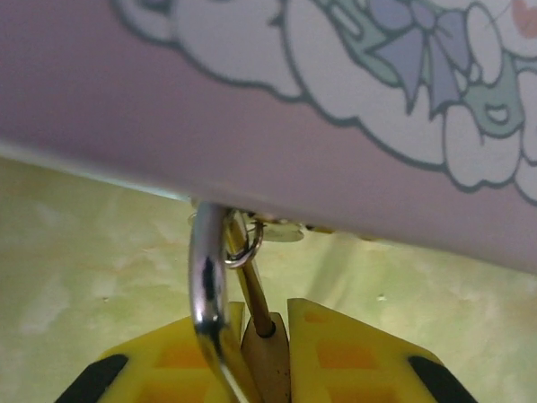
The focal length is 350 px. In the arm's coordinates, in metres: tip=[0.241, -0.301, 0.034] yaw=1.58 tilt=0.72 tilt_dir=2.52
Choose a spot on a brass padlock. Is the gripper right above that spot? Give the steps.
Brass padlock: pixel (267, 356)
Where the gripper would land: (234, 281)
Gap right in the image ≈ -0.009 m (measured in the arm's xy plane; from this camera angle, the point appears right of the landing spot)
Gap up in the image ≈ -0.007 m
Image right, in the arm's axes = (cos(yaw), sin(yaw)) = (cos(1.58), sin(1.58)) = (-0.009, 1.000)
Image up, in the arm's axes = (-sin(yaw), cos(yaw)) = (-1.000, -0.009)
Move = gap right * image right + gap up * image up = -0.009 * (-0.009, 1.000) + (-0.007) * (-1.000, -0.009) = (0.007, -0.009) m
Target = tip + move = (0.241, -0.301) + (0.007, -0.009) = (0.248, -0.310) m
Length of the move = sqrt(0.007^2 + (-0.009)^2) = 0.011 m
Lined up (within 0.02 m)? 0.011 < 0.02, so yes
